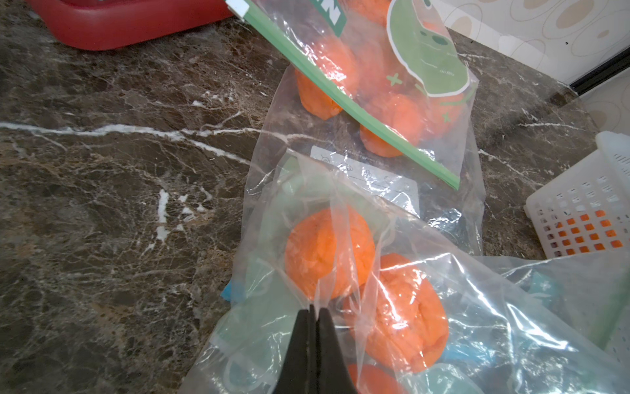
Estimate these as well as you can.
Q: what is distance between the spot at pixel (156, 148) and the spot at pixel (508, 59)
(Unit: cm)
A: The vector from the spot at pixel (156, 148) to the spot at pixel (508, 59) has a length of 74.3 cm.
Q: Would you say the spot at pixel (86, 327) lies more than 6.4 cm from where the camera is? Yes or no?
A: yes
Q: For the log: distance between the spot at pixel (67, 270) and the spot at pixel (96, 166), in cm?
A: The vector from the spot at pixel (67, 270) to the spot at pixel (96, 166) has a length of 7.2 cm.
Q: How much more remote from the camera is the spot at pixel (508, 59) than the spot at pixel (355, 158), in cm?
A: The distance from the camera to the spot at pixel (508, 59) minus the distance to the spot at pixel (355, 158) comes out to 27.1 cm.
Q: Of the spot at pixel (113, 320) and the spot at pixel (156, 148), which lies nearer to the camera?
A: Between the spot at pixel (113, 320) and the spot at pixel (156, 148), the one closer to the camera is the spot at pixel (113, 320).
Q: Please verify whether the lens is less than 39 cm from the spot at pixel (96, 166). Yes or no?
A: yes
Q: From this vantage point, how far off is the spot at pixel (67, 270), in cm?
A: The spot at pixel (67, 270) appears at a camera distance of 14.4 cm.
